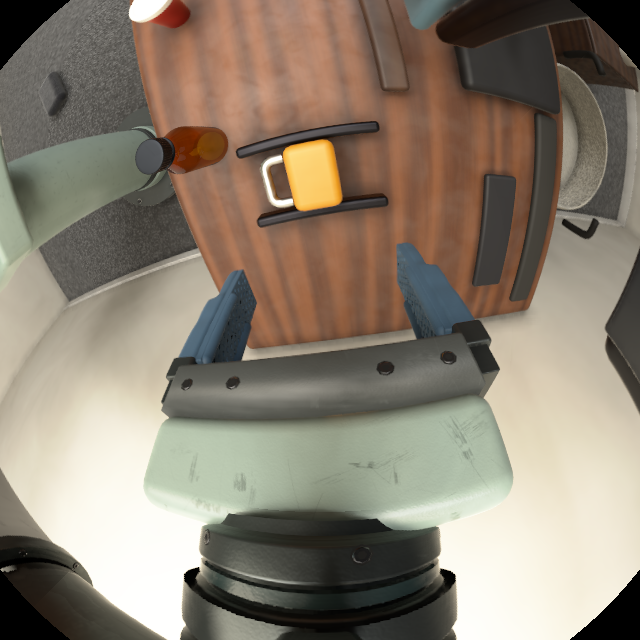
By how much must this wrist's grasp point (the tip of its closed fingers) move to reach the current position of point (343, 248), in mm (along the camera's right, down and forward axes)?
(32, -71, 181)

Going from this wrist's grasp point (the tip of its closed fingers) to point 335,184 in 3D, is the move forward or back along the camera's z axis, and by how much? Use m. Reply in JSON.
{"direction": "forward", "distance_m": 0.069}

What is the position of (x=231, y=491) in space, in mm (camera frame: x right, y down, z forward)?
(-19, 37, 42)

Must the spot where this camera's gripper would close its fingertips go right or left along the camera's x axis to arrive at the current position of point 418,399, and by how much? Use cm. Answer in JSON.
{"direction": "right", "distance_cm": 2.2}

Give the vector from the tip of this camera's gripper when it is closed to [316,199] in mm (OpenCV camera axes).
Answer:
(-4, -94, 79)

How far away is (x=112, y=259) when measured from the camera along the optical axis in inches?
42.22

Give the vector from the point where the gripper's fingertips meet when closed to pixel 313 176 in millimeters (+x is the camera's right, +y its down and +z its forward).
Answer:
(-7, -113, 63)

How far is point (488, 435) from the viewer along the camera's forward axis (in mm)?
40

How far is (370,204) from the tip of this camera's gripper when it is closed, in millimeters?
159

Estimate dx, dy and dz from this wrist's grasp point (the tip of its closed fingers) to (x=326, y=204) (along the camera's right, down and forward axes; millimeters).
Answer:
(6, -91, 83)

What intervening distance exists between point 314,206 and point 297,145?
0.068 m

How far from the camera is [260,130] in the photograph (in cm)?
22.4

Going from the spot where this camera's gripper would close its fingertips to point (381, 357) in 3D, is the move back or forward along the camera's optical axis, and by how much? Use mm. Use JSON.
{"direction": "back", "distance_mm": 87}

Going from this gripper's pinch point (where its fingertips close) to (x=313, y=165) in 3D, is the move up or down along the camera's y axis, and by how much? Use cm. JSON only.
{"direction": "up", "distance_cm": 12.2}

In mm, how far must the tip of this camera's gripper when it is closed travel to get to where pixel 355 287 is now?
231

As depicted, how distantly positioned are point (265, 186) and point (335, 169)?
0.079 metres

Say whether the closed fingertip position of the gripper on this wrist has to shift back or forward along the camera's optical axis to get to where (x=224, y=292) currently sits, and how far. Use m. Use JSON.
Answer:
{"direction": "back", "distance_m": 0.022}

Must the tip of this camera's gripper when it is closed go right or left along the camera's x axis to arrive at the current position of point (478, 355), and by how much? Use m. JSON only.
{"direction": "right", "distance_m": 0.051}

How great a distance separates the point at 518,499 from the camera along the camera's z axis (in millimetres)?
177

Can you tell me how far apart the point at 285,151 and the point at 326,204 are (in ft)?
0.231
